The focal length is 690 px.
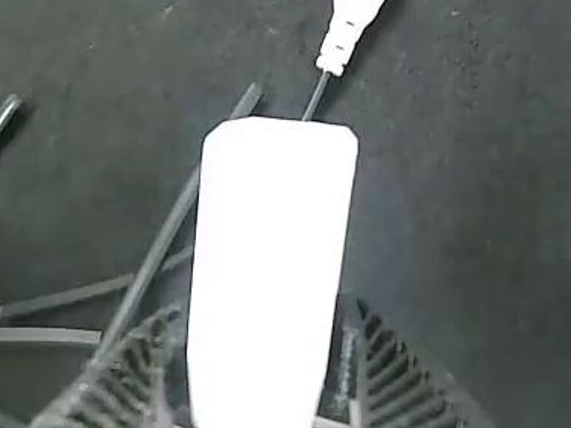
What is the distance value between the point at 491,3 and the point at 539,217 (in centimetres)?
6.8

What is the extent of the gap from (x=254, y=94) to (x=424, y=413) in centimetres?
13.9

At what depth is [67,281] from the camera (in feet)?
0.713

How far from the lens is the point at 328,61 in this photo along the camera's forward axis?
8.35 inches

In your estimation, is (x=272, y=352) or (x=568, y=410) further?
(x=568, y=410)

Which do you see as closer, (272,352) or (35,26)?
(272,352)

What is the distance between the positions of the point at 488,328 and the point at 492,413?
0.087 ft

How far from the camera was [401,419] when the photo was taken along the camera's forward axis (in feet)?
0.315

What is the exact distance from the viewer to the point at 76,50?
0.218 meters

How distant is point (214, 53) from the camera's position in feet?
0.711

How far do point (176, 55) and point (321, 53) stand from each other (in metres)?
0.045

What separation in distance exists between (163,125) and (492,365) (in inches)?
5.01

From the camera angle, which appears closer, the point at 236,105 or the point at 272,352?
the point at 272,352

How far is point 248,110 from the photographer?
8.47 inches

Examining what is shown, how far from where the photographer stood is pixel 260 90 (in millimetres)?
216

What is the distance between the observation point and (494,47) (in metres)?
0.214

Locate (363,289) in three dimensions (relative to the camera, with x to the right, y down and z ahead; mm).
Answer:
(25, 24, 215)

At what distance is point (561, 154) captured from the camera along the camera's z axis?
0.213 meters

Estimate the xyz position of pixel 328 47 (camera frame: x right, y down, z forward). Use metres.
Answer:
(0.013, -0.051, 0.212)

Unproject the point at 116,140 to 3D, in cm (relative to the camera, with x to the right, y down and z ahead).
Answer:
(-5.3, -2.3, 21.7)

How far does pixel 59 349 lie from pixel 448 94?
145mm
